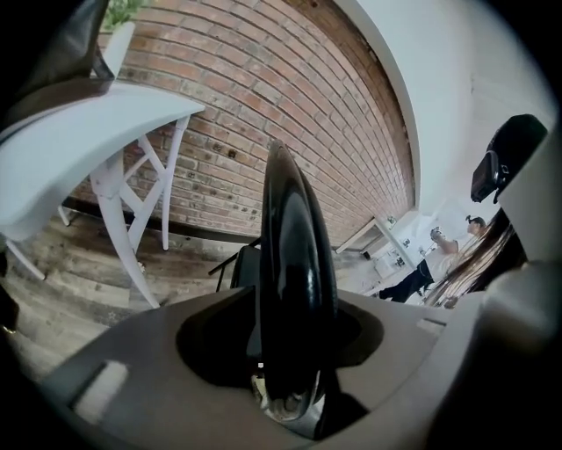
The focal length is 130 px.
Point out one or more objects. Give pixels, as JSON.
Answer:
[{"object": "person", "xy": [438, 264]}, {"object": "brick wall", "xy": [263, 79]}]

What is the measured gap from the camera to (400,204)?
157.4 centimetres

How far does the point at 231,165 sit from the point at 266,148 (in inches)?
7.19

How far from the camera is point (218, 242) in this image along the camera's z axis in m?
0.883

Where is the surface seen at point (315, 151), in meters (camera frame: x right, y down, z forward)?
(0.188, -0.377, 0.649)

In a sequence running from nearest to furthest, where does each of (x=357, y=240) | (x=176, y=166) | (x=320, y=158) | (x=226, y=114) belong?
(x=226, y=114), (x=176, y=166), (x=320, y=158), (x=357, y=240)

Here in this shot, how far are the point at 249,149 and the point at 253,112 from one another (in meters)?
0.159

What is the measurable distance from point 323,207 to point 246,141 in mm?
754

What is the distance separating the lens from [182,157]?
1.510 ft

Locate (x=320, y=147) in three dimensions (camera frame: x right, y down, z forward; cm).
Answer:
(21.0, -39.8, 63.5)

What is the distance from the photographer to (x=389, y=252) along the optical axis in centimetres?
276.0

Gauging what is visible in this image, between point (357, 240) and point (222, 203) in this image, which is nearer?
point (222, 203)

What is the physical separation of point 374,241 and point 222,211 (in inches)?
110.43

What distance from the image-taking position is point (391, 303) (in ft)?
0.227

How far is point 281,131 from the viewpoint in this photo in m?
0.525

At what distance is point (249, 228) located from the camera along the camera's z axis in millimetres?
941

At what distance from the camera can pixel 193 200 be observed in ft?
2.072

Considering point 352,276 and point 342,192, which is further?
point 352,276
